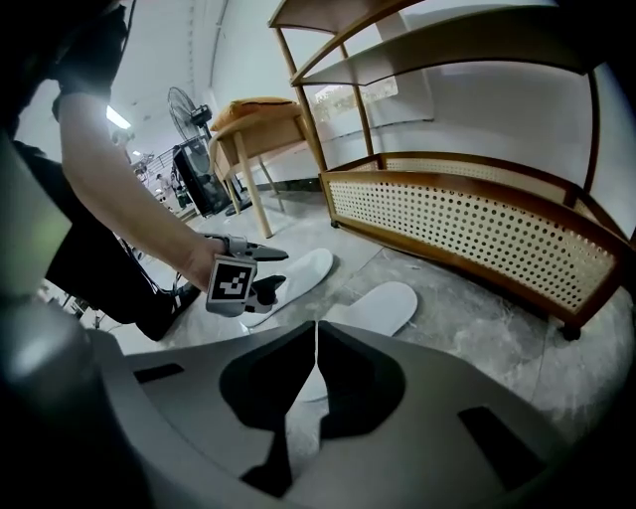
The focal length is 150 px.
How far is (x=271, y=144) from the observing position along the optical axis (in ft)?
1.754

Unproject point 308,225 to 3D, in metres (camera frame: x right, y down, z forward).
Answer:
(-0.039, -0.114, 0.608)

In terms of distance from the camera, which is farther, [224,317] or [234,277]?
[224,317]

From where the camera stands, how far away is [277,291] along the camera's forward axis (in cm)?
35.8

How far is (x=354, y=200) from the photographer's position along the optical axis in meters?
0.351

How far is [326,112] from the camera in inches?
20.90

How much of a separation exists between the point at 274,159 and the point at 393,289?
1.402 metres

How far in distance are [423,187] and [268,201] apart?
4.158 ft

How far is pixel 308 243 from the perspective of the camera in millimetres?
493

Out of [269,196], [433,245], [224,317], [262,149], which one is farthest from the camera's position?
[269,196]

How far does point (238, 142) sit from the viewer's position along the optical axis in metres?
0.455

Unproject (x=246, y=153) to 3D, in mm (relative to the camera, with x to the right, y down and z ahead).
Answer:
(-277, -388, 493)

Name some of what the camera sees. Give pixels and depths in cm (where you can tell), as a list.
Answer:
- wooden table (261,117): 41.0 cm
- cane panel (467,215)
- fan (185,102)

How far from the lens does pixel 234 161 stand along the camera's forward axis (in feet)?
1.592

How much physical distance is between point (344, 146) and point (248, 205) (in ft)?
3.705

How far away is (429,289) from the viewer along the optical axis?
24.3 centimetres

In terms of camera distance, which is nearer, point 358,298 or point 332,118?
point 358,298

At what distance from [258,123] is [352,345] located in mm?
703
